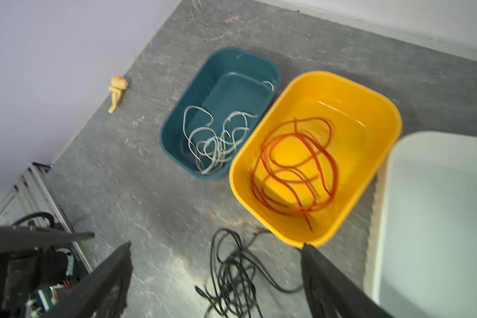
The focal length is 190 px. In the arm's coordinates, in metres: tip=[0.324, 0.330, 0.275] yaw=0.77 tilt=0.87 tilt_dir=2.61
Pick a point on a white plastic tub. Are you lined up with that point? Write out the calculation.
White plastic tub: at (424, 267)
Where the gripper would land, going straight down: (259, 233)
Offset right in the image ≈ 0.214 m
Offset up in the image ≈ -0.038 m
Image right, in the arm's axes = (cos(yaw), sin(yaw)) = (cos(0.77), sin(0.77)) = (0.718, 0.696)
Image up, in the arm's axes = (-sin(yaw), cos(yaw)) = (-0.696, 0.718)
Move = offset right × image right + offset up × image up = 0.214 × (0.718, 0.696) + (-0.038) × (-0.696, 0.718) = (0.180, 0.122) m
Goal = tip + move = (0.324, 0.330) + (0.180, 0.122) = (0.504, 0.452) m
Distance to move = √(0.180² + 0.122²) = 0.217 m
Lined up (within 0.02 m)? 0.217 ≥ 0.02, so no
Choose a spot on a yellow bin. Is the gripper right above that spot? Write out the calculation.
Yellow bin: at (364, 118)
Where the gripper would land, going straight down: (259, 233)
Offset right in the image ≈ 0.187 m
Offset up in the image ≈ 0.167 m
Image right, in the arm's axes = (cos(yaw), sin(yaw)) = (cos(0.77), sin(0.77)) = (0.718, 0.696)
Image up, in the arm's axes = (-sin(yaw), cos(yaw)) = (-0.696, 0.718)
Move = offset right × image right + offset up × image up = 0.187 × (0.718, 0.696) + 0.167 × (-0.696, 0.718) = (0.018, 0.250) m
Goal = tip + move = (0.324, 0.330) + (0.018, 0.250) = (0.342, 0.580) m
Distance to move = √(0.018² + 0.250²) = 0.251 m
Lined up (within 0.02 m)? 0.251 ≥ 0.02, so no
